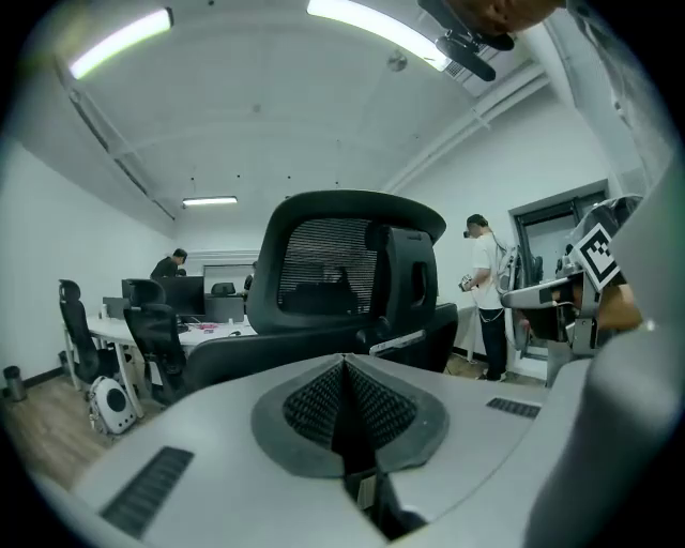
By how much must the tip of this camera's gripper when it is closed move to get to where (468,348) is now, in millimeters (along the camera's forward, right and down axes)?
(1643, 1685, 942)

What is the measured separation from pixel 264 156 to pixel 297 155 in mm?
617

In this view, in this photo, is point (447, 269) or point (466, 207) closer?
point (466, 207)

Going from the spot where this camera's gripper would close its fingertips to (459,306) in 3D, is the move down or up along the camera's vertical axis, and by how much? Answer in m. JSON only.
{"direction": "down", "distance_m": 0.400}

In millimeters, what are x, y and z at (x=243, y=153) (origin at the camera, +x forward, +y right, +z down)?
(2284, -1826, -2238)

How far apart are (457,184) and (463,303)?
1.744 metres

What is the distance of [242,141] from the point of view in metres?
2.028

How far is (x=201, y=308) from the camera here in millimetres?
1179

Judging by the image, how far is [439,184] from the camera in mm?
2237

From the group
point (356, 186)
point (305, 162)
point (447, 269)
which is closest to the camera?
point (447, 269)

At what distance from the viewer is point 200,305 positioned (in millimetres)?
1174

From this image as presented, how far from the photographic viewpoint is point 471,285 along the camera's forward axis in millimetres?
1410

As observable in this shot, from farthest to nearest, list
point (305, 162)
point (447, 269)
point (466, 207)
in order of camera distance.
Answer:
1. point (305, 162)
2. point (447, 269)
3. point (466, 207)

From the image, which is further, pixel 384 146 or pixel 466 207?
pixel 384 146

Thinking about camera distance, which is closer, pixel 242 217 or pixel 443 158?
pixel 443 158

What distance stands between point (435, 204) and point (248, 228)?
446.4 cm

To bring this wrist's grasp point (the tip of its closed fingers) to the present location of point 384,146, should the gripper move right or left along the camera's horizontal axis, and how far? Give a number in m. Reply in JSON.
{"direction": "right", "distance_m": 0.742}

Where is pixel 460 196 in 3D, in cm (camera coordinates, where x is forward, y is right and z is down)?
(191.1, 171.3, -114.4)

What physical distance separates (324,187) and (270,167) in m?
1.371

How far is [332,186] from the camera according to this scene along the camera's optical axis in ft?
11.977

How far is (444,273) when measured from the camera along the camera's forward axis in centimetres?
226.9

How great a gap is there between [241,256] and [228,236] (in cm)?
69.9

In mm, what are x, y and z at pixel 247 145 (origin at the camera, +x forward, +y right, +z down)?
(2126, -1656, -2270)

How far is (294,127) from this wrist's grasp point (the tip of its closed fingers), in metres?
3.097

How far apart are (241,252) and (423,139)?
4.795 metres

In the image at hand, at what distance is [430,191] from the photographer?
242.7 cm

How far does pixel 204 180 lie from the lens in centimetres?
264.5
